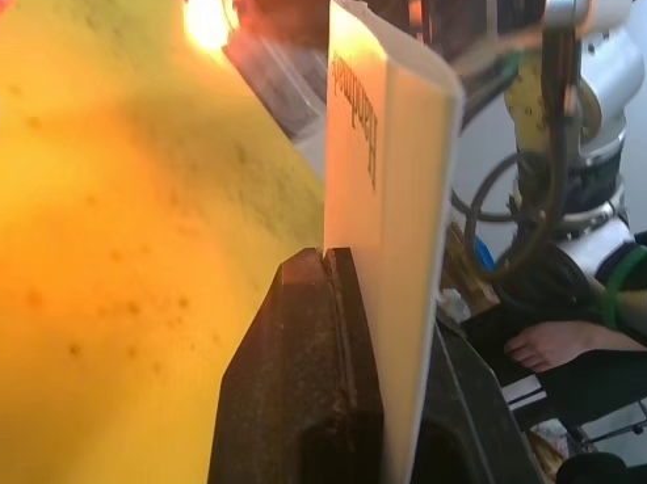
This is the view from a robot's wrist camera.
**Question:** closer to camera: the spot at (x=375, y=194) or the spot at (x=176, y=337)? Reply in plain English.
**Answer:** It's the spot at (x=375, y=194).

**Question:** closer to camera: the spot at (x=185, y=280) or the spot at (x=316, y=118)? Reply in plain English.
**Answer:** It's the spot at (x=185, y=280).

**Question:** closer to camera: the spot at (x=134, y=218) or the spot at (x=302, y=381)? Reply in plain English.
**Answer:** It's the spot at (x=302, y=381).

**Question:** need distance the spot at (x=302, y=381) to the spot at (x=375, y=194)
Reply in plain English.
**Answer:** About 2.4 cm.

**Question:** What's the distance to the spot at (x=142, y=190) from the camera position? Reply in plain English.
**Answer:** The spot at (x=142, y=190) sits about 24.0 cm away.

